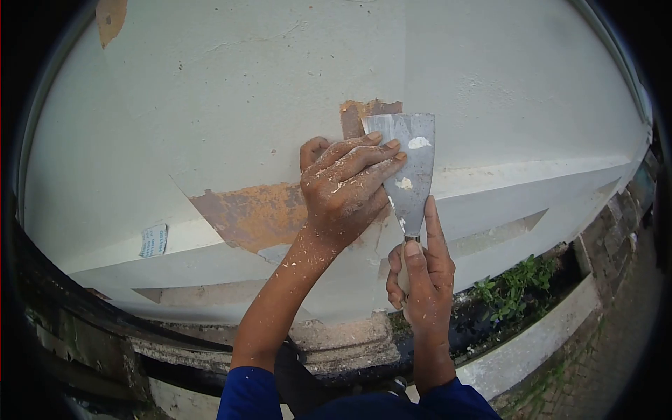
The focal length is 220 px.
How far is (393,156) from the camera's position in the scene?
0.18 meters

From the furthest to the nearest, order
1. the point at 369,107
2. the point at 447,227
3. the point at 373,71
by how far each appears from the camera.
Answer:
the point at 447,227 → the point at 369,107 → the point at 373,71

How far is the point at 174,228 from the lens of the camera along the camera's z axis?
0.33m

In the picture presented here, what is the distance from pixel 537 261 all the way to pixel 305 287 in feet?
8.91

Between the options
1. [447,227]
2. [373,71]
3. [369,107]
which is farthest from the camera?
[447,227]

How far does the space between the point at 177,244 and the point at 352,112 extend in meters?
0.37

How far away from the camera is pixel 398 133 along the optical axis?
0.618 ft

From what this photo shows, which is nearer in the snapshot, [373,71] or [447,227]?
[373,71]

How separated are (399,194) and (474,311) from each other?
208.6 centimetres

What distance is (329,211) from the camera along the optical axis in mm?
175

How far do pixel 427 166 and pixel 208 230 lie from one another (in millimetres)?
345

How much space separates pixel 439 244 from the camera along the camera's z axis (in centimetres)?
19.4

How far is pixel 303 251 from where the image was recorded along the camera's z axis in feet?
0.77

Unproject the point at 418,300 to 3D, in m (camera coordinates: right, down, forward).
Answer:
(0.071, 0.076, 0.182)

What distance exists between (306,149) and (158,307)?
180.6 centimetres

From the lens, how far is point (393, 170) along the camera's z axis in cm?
18.2

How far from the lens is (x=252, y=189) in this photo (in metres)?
0.24

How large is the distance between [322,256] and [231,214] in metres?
0.14

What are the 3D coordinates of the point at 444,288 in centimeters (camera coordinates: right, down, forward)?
(9.9, 6.7, 18.5)

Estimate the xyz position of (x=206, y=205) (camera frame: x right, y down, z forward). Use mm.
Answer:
(-178, -18, 243)

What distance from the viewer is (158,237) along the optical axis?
32.5cm

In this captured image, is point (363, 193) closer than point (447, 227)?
Yes
